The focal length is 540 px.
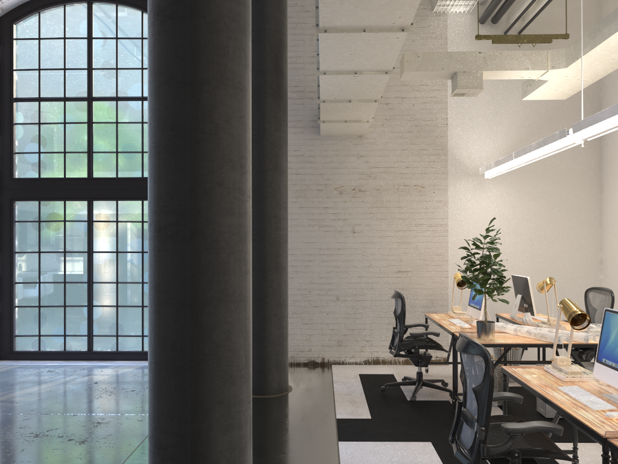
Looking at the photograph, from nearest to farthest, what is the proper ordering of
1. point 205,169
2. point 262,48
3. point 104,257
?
point 205,169 < point 262,48 < point 104,257

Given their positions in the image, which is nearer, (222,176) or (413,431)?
(222,176)

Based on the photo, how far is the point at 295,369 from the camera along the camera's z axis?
6783 millimetres

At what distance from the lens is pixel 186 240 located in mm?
2525

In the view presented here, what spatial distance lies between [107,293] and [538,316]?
5586mm

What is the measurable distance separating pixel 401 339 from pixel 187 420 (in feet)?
10.7

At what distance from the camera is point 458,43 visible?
23.0ft

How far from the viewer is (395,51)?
3938 mm

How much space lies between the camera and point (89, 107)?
740cm

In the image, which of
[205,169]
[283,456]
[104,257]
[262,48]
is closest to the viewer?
[205,169]

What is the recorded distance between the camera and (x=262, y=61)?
5626 millimetres

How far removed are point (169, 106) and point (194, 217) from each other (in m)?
0.54

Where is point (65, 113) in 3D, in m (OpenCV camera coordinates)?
(-3.38, -1.76, 7.43)

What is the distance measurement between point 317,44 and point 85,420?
12.8 feet

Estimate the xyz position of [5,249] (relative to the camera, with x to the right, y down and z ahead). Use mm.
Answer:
(-4193, 123, 7384)

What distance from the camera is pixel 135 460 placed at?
3.95m

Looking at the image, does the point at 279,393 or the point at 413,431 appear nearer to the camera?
the point at 413,431

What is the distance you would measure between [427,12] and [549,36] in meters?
1.56

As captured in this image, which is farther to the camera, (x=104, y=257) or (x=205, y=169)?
(x=104, y=257)

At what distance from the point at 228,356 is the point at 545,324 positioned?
3.90 metres

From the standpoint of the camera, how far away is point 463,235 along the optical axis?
275 inches

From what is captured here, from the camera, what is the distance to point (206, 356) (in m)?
2.53

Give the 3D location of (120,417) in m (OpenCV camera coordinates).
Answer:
(-1.74, 1.63, 4.94)
